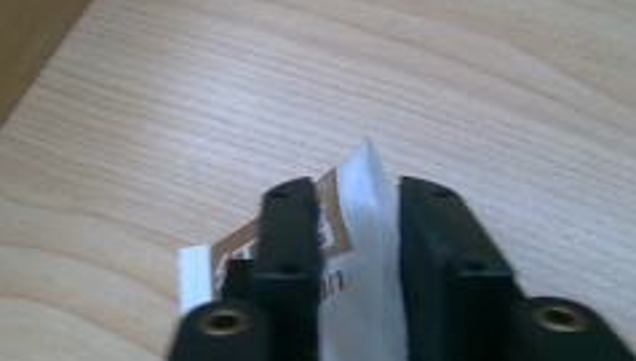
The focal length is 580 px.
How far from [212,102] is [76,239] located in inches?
2.16

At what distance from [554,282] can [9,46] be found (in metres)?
0.165

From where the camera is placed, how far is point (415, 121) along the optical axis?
6.47 inches

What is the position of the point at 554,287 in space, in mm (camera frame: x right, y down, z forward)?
(57, 26, 140)

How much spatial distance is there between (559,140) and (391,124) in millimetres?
45

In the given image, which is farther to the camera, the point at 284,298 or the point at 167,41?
the point at 167,41

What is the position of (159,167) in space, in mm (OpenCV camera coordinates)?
(-46, -4, 165)

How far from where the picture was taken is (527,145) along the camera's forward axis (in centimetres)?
15.8

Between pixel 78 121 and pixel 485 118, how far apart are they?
12.0 centimetres

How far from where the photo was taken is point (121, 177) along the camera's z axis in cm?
16.5

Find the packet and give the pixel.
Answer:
(362, 306)

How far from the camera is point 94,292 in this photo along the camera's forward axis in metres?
0.150

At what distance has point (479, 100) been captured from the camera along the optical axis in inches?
6.52

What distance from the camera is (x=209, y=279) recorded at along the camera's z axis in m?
0.130

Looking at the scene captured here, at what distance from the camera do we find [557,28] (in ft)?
0.571

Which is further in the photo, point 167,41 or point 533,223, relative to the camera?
point 167,41

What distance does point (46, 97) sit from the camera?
180 mm

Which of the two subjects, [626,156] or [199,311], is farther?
[626,156]
